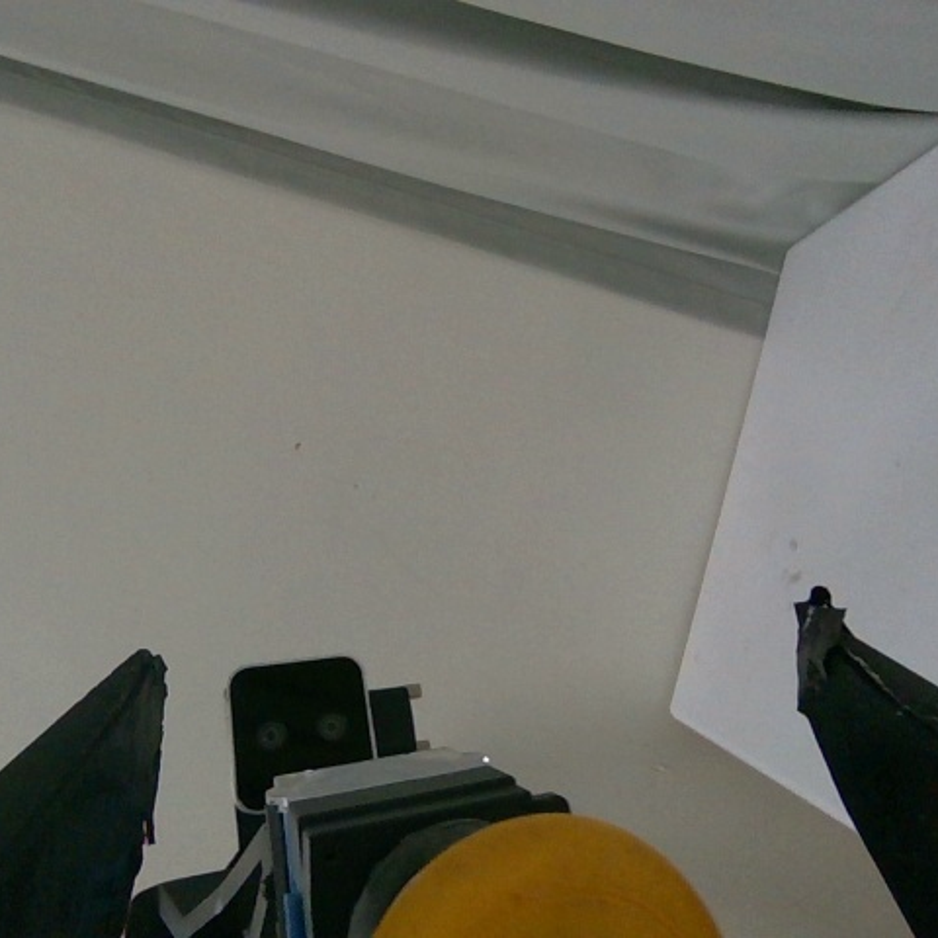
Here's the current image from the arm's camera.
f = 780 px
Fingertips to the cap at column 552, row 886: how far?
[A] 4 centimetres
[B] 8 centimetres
[A]

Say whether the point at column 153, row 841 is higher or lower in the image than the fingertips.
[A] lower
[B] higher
[A]

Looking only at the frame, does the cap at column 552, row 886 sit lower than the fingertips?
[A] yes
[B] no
[A]

